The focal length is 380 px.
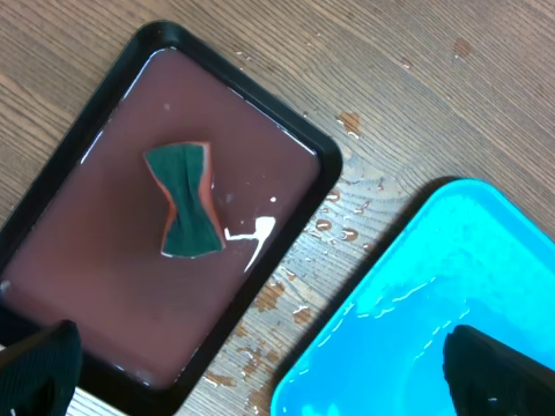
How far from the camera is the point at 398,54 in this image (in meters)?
0.346

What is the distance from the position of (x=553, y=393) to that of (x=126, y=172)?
30.5 cm

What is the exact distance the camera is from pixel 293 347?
350 millimetres

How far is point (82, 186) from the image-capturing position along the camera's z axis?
11.92 inches

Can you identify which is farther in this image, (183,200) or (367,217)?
(367,217)

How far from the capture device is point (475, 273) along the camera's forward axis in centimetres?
37.5

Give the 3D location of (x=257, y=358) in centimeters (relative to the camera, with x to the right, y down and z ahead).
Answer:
(-1.9, 13.9, 34.5)

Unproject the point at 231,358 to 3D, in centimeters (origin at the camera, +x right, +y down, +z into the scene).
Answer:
(-4.2, 13.8, 34.1)

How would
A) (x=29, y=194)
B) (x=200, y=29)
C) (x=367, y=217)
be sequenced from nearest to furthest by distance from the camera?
(x=29, y=194)
(x=200, y=29)
(x=367, y=217)

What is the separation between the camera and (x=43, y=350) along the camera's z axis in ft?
0.253

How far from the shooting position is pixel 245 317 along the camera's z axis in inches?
13.37

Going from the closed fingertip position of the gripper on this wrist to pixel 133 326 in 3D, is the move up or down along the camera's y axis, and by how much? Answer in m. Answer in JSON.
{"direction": "down", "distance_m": 0.069}

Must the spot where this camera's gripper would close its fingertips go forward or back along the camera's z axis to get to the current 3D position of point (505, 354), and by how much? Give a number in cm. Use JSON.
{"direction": "back", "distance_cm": 1.8}

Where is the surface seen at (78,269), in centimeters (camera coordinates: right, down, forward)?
(-16.8, 5.2, 30.7)

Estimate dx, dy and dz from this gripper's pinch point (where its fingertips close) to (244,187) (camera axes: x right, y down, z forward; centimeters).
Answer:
(-2.4, -5.2, 23.1)

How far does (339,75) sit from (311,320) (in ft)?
0.739

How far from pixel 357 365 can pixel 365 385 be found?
2.2 cm

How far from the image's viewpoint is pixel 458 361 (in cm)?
9.1

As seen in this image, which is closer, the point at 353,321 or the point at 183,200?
the point at 183,200

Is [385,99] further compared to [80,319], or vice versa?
[385,99]

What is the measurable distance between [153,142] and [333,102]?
0.162 metres

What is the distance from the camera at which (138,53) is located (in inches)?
11.41

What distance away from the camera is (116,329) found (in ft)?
1.038

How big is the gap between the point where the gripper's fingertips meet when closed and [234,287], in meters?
0.242

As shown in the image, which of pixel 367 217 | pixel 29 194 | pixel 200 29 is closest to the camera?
pixel 29 194

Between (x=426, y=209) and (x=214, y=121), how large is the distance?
0.209 m

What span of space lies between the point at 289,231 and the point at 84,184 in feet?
0.581
